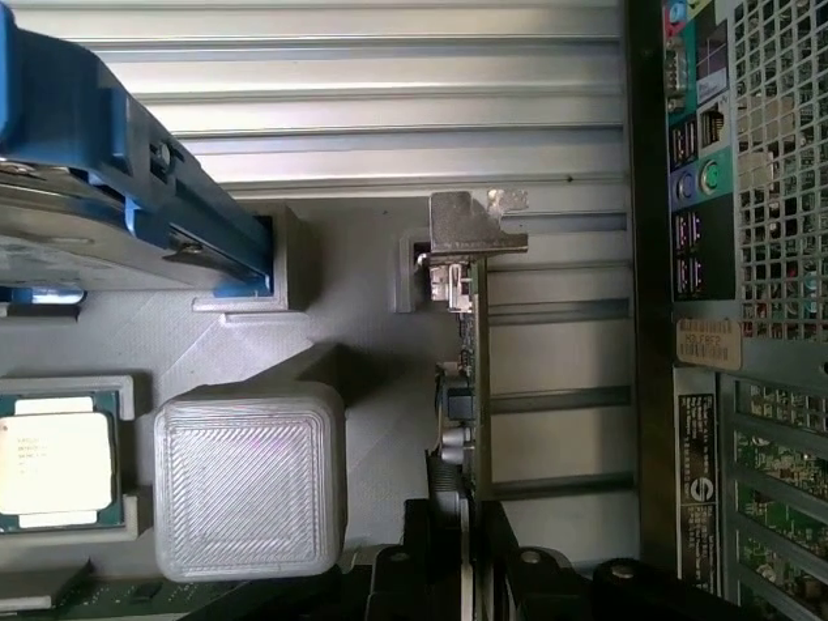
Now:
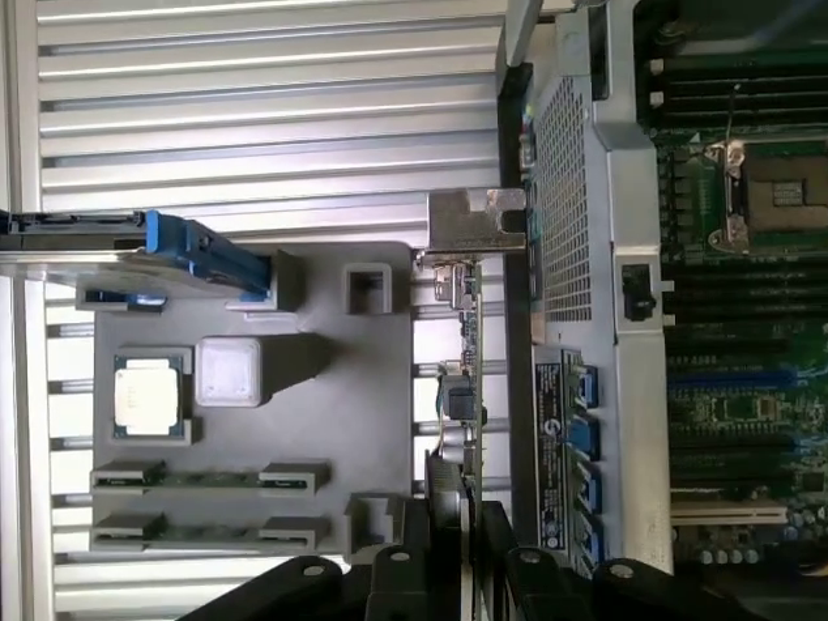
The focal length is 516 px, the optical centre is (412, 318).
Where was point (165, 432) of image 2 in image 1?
[90, 519]
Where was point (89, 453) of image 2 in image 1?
out of view
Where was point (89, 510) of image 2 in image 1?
out of view
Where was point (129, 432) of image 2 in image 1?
[25, 524]
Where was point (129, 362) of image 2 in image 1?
[20, 405]
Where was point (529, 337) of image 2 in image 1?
[674, 356]
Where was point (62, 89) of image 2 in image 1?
out of view
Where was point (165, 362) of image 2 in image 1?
[86, 402]
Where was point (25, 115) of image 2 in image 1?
out of view
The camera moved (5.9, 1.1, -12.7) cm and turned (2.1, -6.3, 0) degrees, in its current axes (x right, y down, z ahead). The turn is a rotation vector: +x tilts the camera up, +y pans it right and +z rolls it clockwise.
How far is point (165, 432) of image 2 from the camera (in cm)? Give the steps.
Match in image 1: (90, 519)
Lens distortion: small
Without the rotation = (90, 519) rotated by (-2.1, 6.3, 0) degrees = (160, 528)
Parallax in y = 528 - 432 = 96 px
Pixels from centre = 528 - 318 = 210 px
Depth = (focal length * move down - pixels from centre * move ahead) / parallax = (516 * 1.1 - 210 * (-12.7)) / 96 = (567.6 - (-2667)) / 96 = 3234.6 / 96 = 33.7 cm
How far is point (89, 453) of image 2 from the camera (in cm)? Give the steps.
Match in image 1: out of view, so can't triangulate
Estimated depth ≈ 35.8 cm
